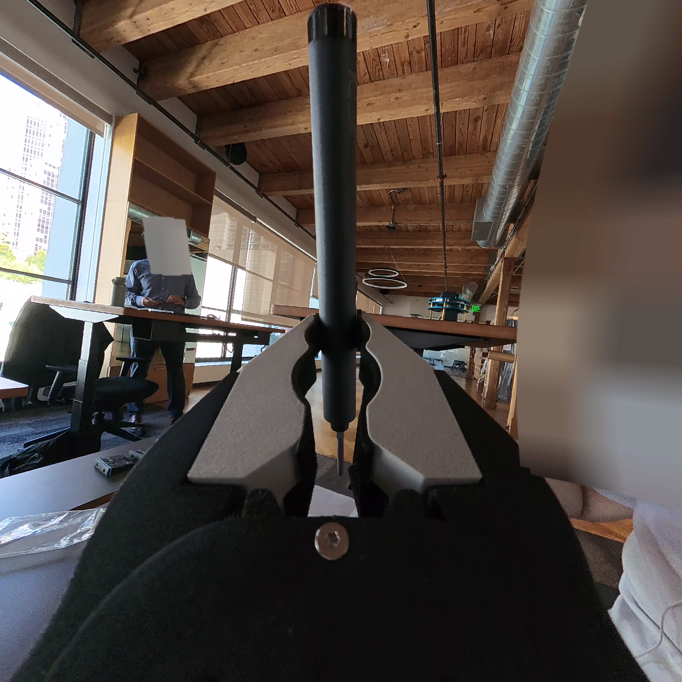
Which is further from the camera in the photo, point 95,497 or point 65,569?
point 95,497

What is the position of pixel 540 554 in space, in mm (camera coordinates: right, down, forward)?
(36, 38, 52)

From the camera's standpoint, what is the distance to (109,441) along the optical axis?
82.89 inches

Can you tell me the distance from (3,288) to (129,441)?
1.823 m

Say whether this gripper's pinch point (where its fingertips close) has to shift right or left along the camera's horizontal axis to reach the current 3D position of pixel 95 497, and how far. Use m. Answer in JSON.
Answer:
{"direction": "left", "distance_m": 0.352}

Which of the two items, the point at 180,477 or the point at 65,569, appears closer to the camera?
the point at 180,477

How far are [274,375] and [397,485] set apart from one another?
1.93 inches

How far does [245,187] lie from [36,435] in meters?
3.919

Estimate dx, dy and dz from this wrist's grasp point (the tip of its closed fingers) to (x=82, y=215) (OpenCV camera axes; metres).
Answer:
(-2.566, -1.236, 2.689)

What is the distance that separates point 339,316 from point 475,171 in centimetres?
431.1

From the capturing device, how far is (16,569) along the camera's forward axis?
0.286m

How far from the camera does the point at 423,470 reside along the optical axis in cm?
6.5

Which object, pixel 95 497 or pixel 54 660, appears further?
pixel 95 497

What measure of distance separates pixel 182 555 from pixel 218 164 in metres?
4.809

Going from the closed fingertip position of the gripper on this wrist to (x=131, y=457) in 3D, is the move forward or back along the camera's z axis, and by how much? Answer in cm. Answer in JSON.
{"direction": "forward", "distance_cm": 37.8}

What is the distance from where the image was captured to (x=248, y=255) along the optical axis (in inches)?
189.07

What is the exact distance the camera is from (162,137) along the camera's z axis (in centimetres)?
293.8

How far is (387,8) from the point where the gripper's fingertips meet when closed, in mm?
2935

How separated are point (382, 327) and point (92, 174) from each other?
159.03 inches

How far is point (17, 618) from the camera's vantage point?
0.791ft

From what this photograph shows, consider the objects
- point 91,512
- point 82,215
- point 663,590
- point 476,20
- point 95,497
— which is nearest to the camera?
point 663,590

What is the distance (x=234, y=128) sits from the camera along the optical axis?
3.330 metres

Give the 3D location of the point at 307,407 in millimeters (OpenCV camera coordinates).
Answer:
(-10, 19, 82)

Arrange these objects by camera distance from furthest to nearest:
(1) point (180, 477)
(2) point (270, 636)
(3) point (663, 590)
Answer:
1. (3) point (663, 590)
2. (1) point (180, 477)
3. (2) point (270, 636)

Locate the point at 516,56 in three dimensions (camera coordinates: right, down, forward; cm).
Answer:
(142.2, -230.5, 231.6)

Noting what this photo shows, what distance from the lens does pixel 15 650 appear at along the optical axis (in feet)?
0.719

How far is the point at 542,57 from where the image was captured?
1.678 m
